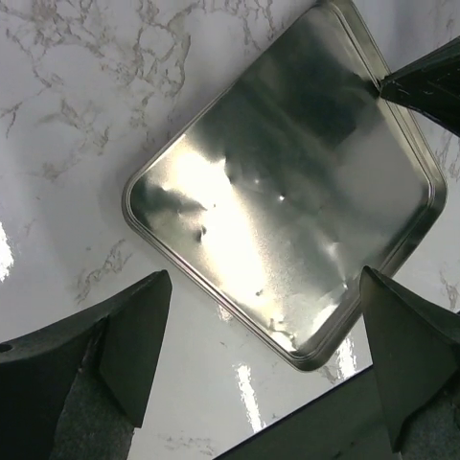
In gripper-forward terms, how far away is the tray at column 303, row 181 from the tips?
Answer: 101 millimetres more.
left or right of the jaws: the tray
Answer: Confirmed: right.
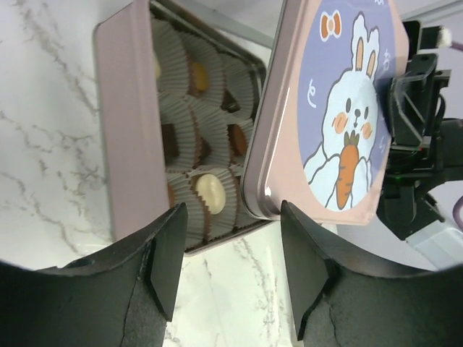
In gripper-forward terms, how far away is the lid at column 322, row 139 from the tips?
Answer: 45 millimetres more.
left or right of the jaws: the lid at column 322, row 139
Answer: Confirmed: right.
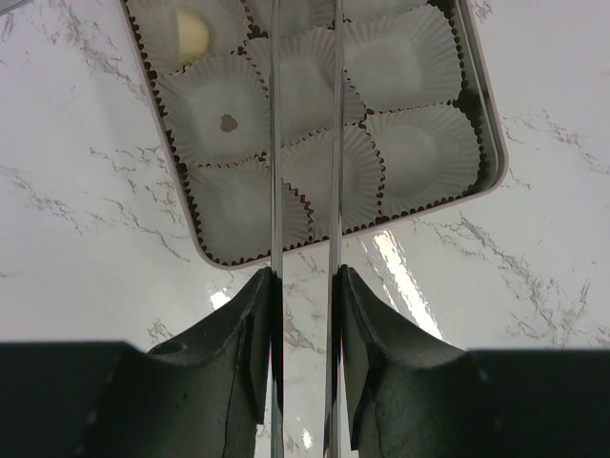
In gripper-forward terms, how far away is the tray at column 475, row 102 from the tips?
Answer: 121 millimetres more.
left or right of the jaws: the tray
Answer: Confirmed: right.
